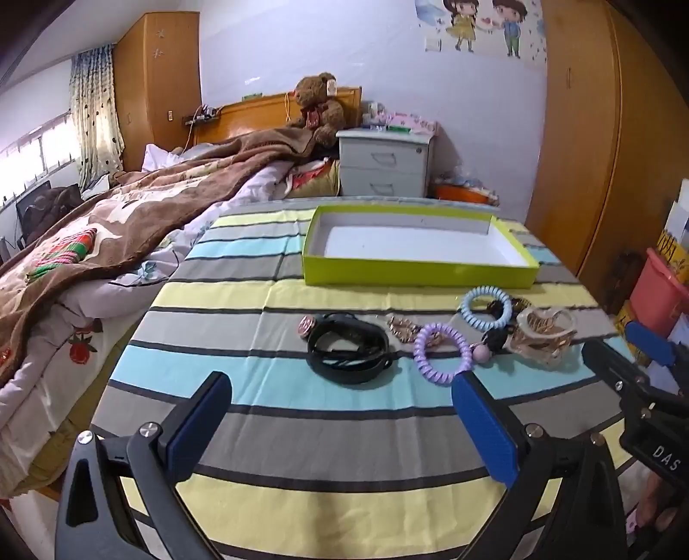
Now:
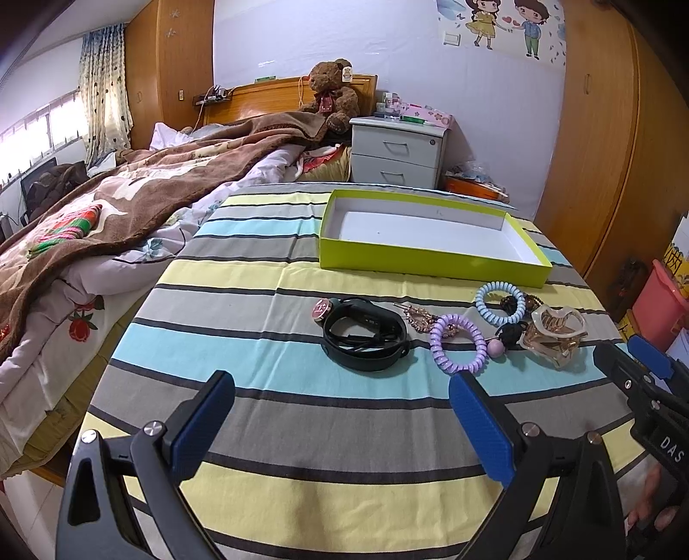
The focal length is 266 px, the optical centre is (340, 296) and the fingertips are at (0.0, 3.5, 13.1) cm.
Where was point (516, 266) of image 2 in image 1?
[502, 270]
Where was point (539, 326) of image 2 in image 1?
[526, 328]
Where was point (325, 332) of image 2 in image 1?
[310, 348]
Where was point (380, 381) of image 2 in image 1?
[364, 393]
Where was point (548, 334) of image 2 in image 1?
[535, 336]
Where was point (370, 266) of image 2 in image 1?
[354, 280]
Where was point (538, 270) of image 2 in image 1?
[525, 271]
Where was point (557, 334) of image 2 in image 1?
[546, 335]
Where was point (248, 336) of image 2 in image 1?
[237, 355]
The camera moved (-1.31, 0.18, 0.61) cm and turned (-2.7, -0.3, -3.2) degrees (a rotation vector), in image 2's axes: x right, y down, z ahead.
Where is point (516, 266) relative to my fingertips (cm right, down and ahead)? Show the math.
Match in image 1: (502, 270)
Lens distortion: too large to triangulate
Depth ~ 24.3 cm
Right of the camera ~ 19.3 cm
Down from the camera ~ -3.2 cm
From the fingertips = (right, down, depth) - fingertips = (19.3, -3.2, 24.3) - (0.0, 3.5, 13.1) = (19.3, -6.7, 11.2) cm
If I closed now, would that point be between the fingertips? no
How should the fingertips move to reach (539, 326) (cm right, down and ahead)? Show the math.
Match in image 1: (526, 328)
Lens distortion: too large to triangulate
Depth ~ 17.3 cm
Right of the camera ~ 16.5 cm
Down from the camera ~ 2.5 cm
From the fingertips = (right, down, depth) - fingertips = (16.5, 2.5, 17.3) - (0.0, 3.5, 13.1) = (16.5, -1.0, 4.2) cm
If I closed now, would that point be between the fingertips? no
